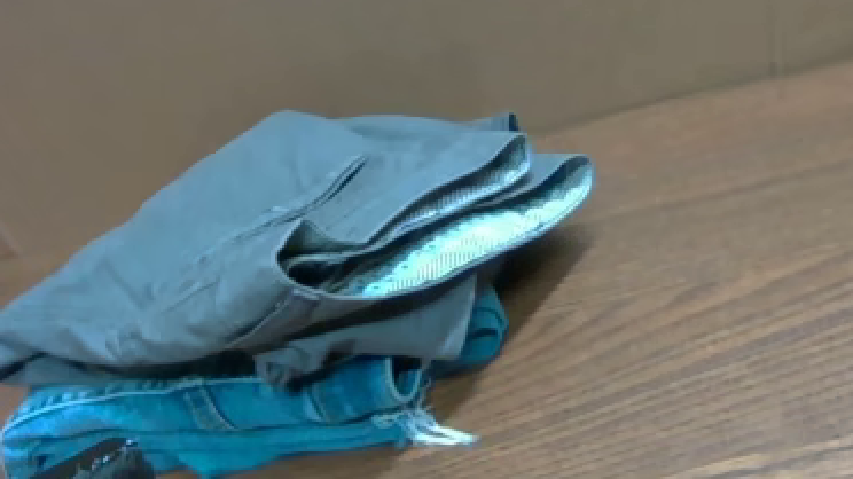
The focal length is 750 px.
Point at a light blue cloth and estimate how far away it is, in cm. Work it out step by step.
Location: (212, 425)
Endpoints: (5, 470), (488, 361)
Span in pixels = √((488 - 5)² + (470 - 361)²) = 495 px
Actual span ≈ 23.8 cm
Distance = focal length · actual span / span in pixels = 750 · 23.8 / 495 = 36.1 cm
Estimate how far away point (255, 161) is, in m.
0.47
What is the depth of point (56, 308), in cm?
35.0
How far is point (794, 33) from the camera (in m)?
0.60
